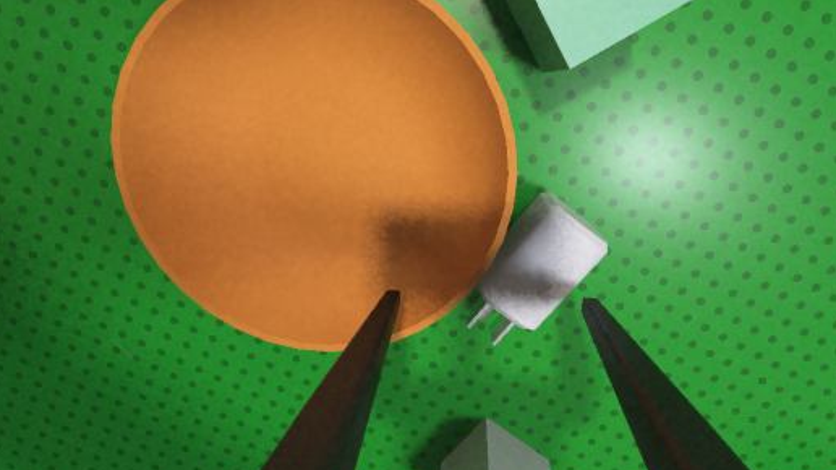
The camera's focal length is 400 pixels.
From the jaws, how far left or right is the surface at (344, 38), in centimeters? Roughly 5.5 centimeters to the left for the surface at (344, 38).
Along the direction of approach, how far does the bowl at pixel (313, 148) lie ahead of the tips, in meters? Around 0.033 meters to go.
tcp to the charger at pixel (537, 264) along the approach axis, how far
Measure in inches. Still 0.2 inches.
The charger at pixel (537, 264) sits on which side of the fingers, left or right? Easy: right.
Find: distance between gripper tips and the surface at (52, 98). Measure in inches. 7.7 inches in a straight line.
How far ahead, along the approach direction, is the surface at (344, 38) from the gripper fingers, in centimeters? Close to 3.1 centimeters.
